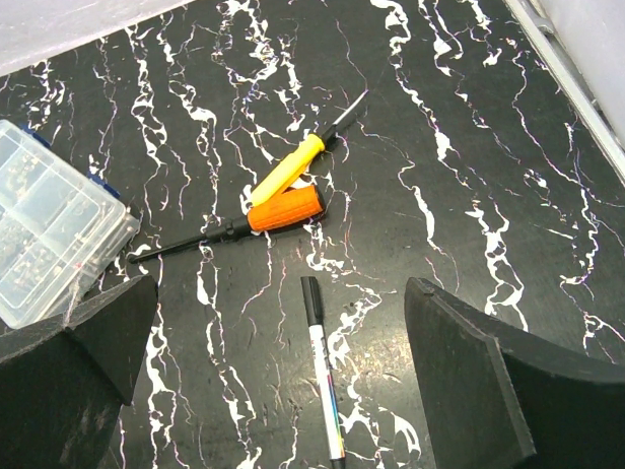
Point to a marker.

323,389

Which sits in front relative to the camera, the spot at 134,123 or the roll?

I don't see any roll in this image.

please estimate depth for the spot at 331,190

The camera is 38.7 centimetres from the spot at 331,190.

